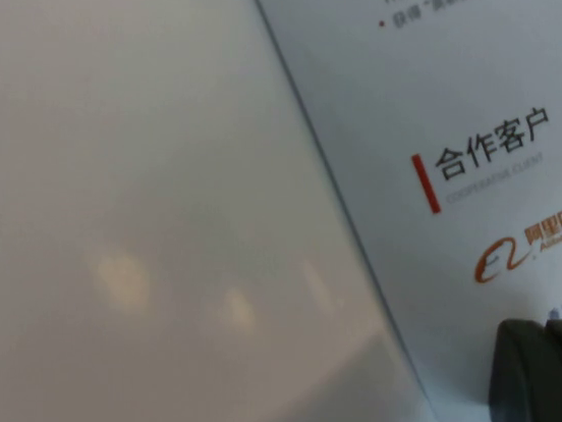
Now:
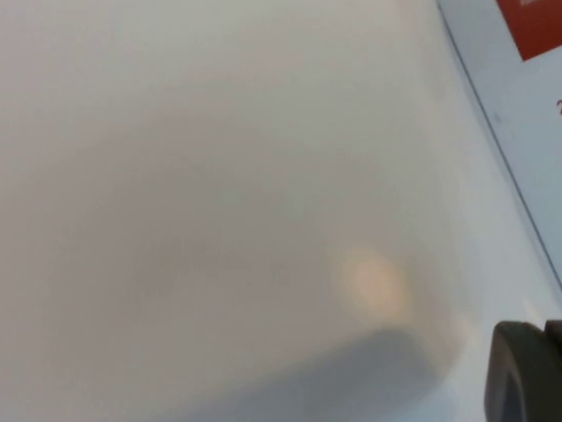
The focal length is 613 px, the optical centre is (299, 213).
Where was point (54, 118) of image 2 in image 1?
out of view
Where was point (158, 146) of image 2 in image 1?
out of view
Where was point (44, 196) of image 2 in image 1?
out of view
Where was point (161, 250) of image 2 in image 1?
out of view
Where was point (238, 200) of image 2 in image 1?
out of view
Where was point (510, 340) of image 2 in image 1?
on the gripper
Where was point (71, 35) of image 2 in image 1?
out of view
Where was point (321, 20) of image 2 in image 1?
out of view
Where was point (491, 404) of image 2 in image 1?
on the gripper
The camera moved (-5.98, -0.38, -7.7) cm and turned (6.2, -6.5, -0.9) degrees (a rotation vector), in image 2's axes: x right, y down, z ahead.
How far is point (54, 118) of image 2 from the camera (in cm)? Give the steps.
In image 1: out of view, so can't triangulate
Estimated depth ≈ 15.6 cm
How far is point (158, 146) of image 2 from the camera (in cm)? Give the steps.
In image 1: out of view, so can't triangulate
Estimated depth ≈ 15.6 cm
